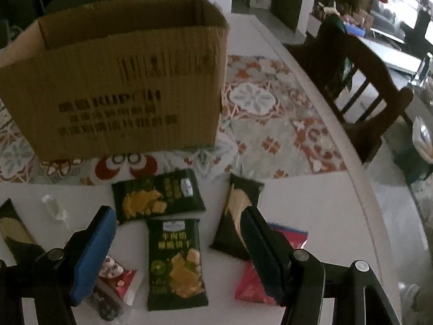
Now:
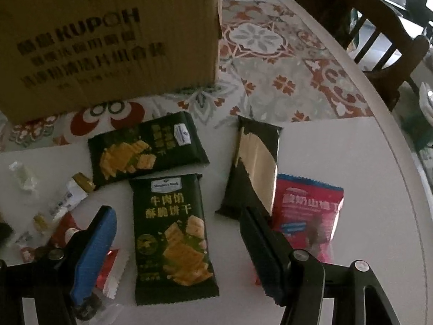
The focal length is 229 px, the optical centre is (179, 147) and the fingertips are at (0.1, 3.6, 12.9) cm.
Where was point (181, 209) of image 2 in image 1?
[183, 244]
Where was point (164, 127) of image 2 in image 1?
[173, 180]
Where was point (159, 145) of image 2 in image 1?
[169, 194]
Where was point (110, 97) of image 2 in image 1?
[129, 150]
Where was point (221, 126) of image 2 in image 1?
[217, 180]
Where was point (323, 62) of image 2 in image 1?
[308, 122]
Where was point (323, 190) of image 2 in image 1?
[291, 233]
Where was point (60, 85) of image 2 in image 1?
[89, 137]
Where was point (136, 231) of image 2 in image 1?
[150, 258]
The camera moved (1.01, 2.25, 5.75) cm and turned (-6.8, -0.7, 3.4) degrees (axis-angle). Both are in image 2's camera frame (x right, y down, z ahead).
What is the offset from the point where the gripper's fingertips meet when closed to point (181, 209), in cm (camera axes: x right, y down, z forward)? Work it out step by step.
Match in image 1: (183, 244)
Lens distortion: too large to triangulate
Depth: about 14.1 cm
Right of the camera: about 0.1 cm
Down from the camera: about 4.0 cm
Offset = (right, down, depth) - fingertips = (0.1, 4.0, 14.1) - (0.1, 3.6, 12.9) = (0.0, 0.4, 1.2) cm
Between the fingers? maybe
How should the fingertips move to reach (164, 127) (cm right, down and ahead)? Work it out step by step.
Match in image 1: (173, 180)
Lens distortion: small
Without the rotation = (173, 180) rotated by (6.8, 0.7, -3.4) degrees = (177, 153)
Shift in y = 153 - 127 = 26 px
Pixels from centre = 153 - 147 = 6 px
Depth = (focal length * move down - pixels from centre * move ahead) / shift = (229 * 2.25 - 6 * 5.75) / 26 = (515.25 - 34.5) / 26 = 480.75 / 26 = 18.5 cm
Right of the camera = (x - centre x) * depth / focal length = (164 - 179) * 18.5 / 229 = -1.2 cm
Down from the camera = (y - centre y) * depth / focal length = (127 - 147) * 18.5 / 229 = -1.6 cm
Offset = (right, down, depth) - fingertips = (-1.2, -1.6, 18.5) - (0.1, 3.6, 12.9) = (-1.3, -5.2, 5.6) cm
Between the fingers? no
